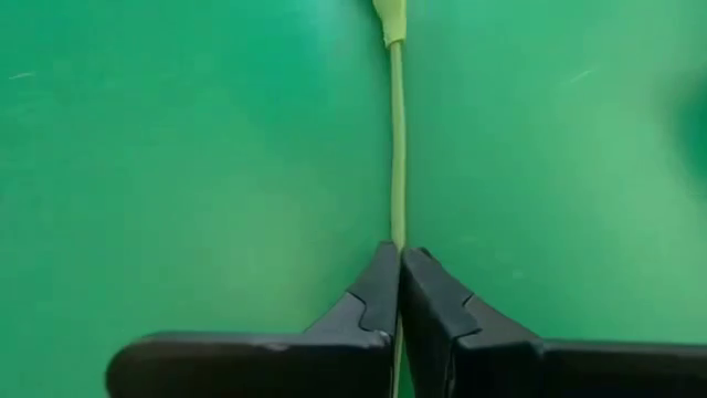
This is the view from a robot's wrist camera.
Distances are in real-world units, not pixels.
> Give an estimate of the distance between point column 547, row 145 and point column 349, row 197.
~62 millimeters
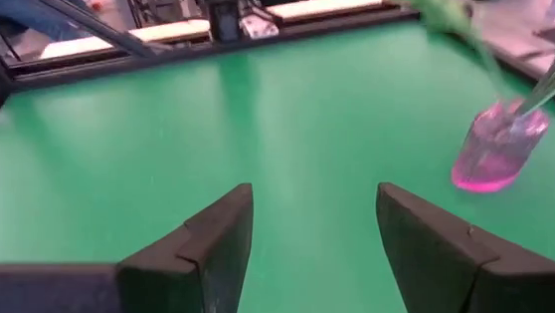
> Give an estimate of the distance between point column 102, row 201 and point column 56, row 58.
~369 millimeters
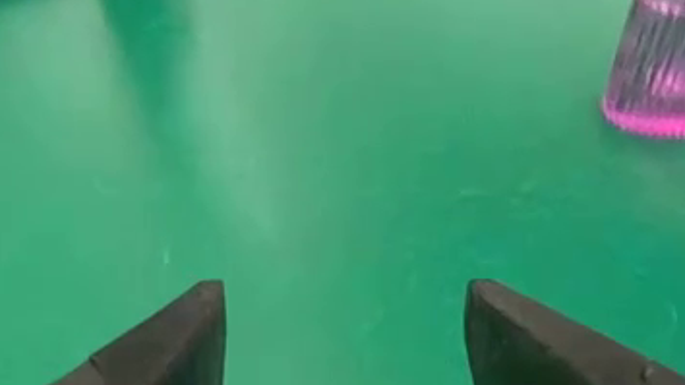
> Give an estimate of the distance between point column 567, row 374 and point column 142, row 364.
~50 millimeters
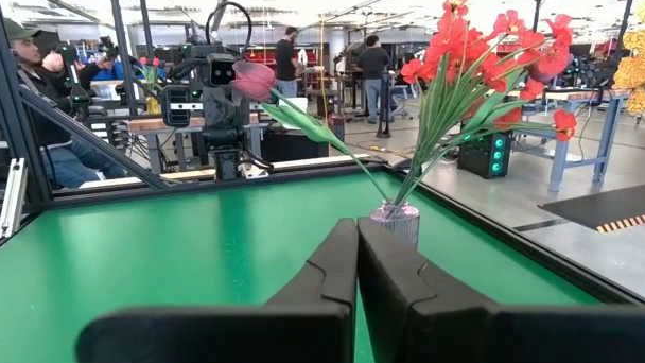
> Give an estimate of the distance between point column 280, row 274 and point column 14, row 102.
~590 millimeters
